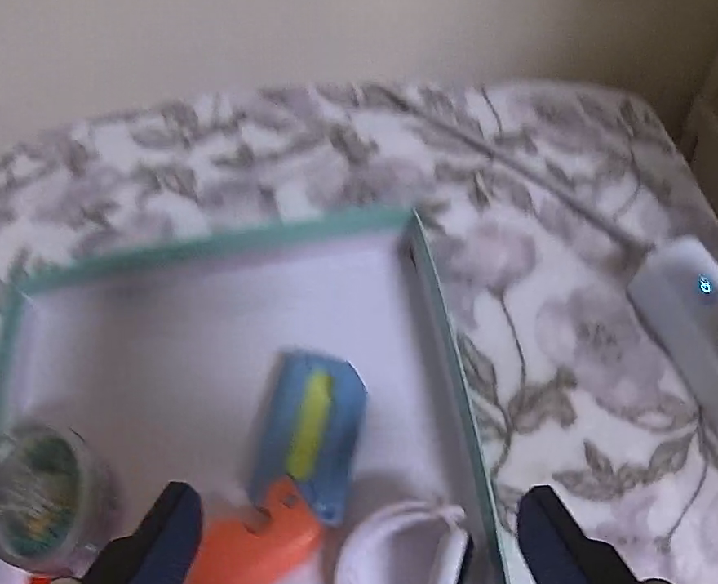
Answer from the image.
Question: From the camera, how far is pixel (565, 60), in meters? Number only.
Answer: 0.385

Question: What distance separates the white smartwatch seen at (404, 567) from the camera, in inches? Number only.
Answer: 7.0

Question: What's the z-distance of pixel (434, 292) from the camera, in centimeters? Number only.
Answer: 23.2

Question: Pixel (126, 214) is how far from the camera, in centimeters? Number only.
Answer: 30.6

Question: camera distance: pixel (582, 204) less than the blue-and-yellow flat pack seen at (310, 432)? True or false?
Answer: False

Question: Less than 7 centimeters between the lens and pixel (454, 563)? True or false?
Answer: False

